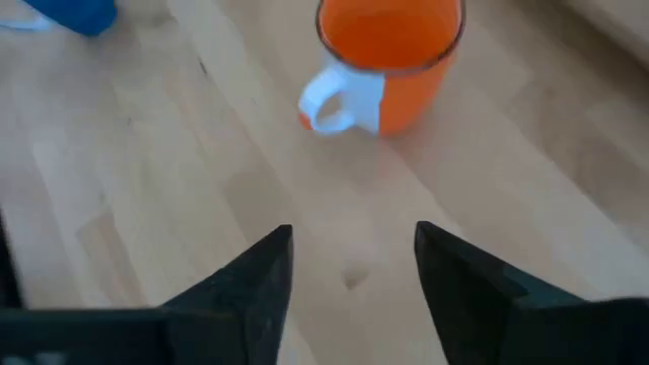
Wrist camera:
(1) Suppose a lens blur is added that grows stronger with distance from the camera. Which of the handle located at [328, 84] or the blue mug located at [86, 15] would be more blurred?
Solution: The blue mug
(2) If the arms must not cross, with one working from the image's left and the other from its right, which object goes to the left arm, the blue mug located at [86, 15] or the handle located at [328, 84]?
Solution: The blue mug
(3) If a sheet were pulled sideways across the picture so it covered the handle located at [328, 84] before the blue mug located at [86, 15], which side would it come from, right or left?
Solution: Right
